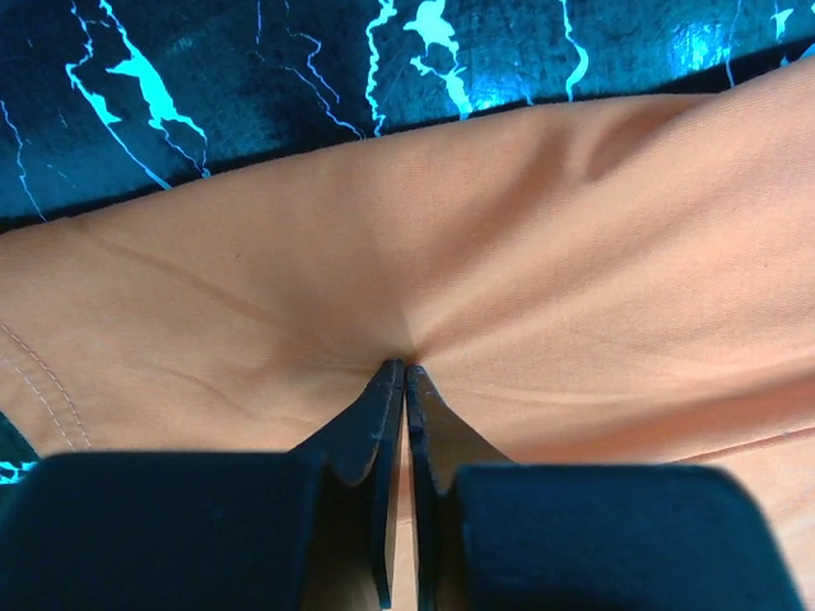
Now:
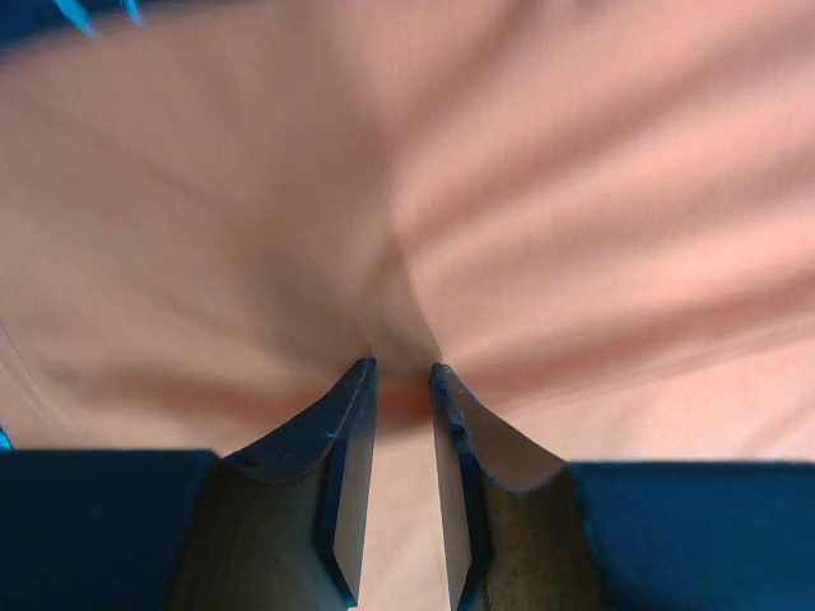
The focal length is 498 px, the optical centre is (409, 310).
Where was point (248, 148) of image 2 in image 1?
[297, 271]
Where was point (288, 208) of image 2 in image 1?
[330, 319]
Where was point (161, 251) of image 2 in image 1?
[217, 354]
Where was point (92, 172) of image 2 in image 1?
[162, 292]
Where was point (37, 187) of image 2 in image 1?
[116, 304]
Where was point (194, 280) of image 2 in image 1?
[244, 378]
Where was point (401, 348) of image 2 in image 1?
hidden
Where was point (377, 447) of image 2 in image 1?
[404, 521]
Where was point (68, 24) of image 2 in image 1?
[152, 180]
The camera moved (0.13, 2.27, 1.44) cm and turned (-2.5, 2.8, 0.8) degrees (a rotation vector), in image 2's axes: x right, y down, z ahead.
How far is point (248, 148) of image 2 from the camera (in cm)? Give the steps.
Same point in image 1: (297, 271)
Lens distortion: small
With the camera's turn undone = (297, 271) rotated by (2.5, -2.8, -0.8) degrees = (270, 250)
Shift in y = 250 - 148 = 102 px
Pixels from centre = 250 - 310 = -60 px
Depth = (focal length * move down - pixels from centre * move ahead) / shift = (498 * 2.27 - (-60) * 1.44) / 102 = (1130.46 - (-86.4)) / 102 = 1216.86 / 102 = 11.9 cm
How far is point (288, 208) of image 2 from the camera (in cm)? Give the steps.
Same point in image 1: (330, 319)
Lens distortion: small
With the camera's turn undone = (330, 319) rotated by (2.5, -2.8, -0.8) degrees = (305, 299)
Shift in y = 299 - 208 = 91 px
Pixels from centre = 299 - 310 = -11 px
Depth = (focal length * move down - pixels from centre * move ahead) / shift = (498 * 2.27 - (-11) * 1.44) / 91 = (1130.46 - (-15.84)) / 91 = 1146.3 / 91 = 12.6 cm
